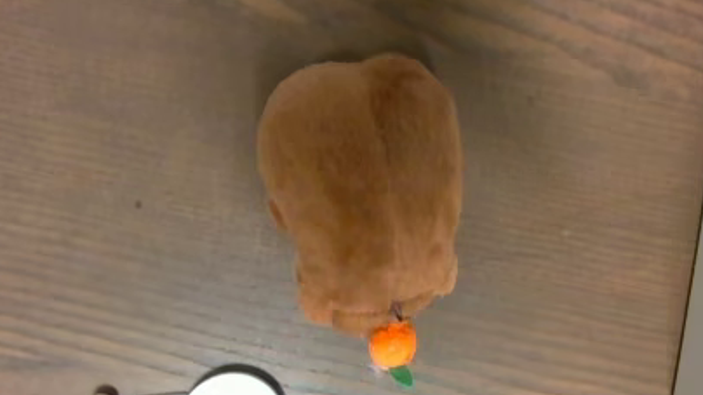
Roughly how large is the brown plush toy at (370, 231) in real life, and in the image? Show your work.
Real size ≈ 12.4 cm
Edges: (346, 63), (390, 368)
Size in the image = √((390 - 346)² + (368 - 63)²) = 308 px
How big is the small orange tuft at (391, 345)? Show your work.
Real size ≈ 2.0 cm
Edges: (369, 351), (417, 339)
Size in the image = √((417 - 369)² + (351 - 339)²) = 49 px
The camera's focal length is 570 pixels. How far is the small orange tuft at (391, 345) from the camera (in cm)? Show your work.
Distance from the camera = focal length × real size / size in the image = 570 × 2.0 / 49 = 23.3 cm
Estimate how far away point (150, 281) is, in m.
0.27
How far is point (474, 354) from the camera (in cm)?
29.1
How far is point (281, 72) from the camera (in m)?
0.28
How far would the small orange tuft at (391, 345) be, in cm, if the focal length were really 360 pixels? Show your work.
Distance from the camera = focal length × real size / size in the image = 360 × 2.0 / 49 = 14.7 cm
